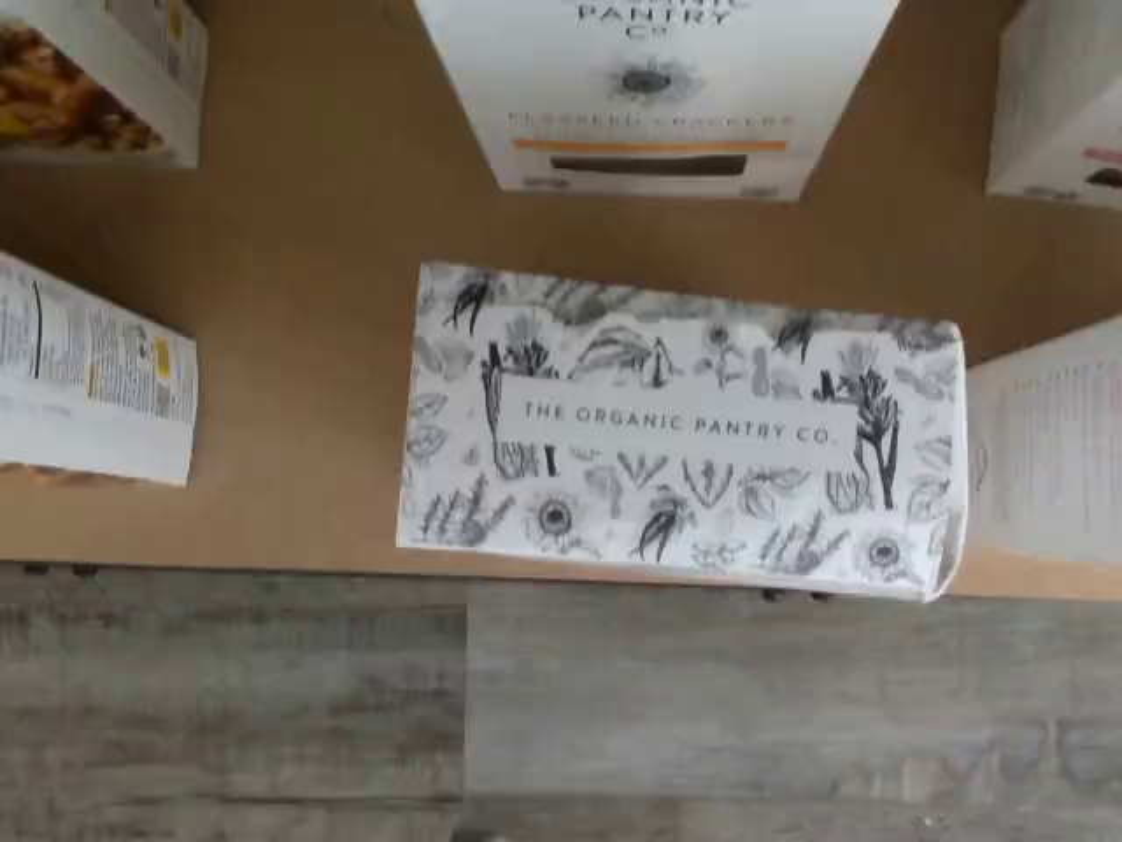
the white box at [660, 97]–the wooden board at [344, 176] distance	16.3 cm.
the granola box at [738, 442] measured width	6.0 cm.
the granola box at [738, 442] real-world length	12.0 cm.
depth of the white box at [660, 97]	31.4 cm.
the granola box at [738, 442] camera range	22.5 cm.
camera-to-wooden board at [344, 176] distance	42.6 cm.
